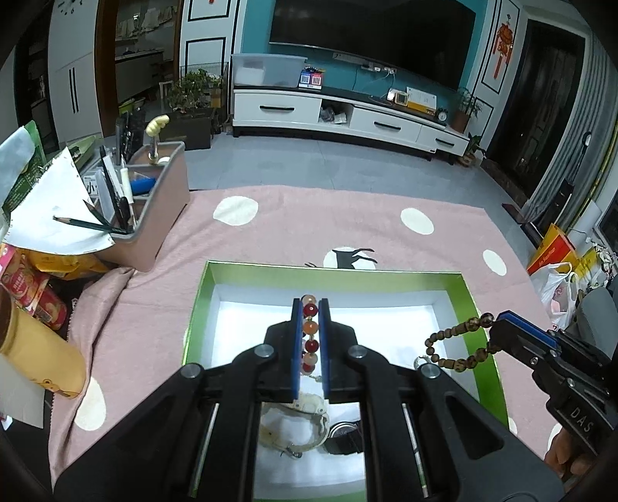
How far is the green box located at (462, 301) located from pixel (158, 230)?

391 mm

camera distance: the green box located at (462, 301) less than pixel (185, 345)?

no

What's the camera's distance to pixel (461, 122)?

1701 mm

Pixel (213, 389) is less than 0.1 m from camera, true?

yes

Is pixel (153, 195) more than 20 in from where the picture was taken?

no

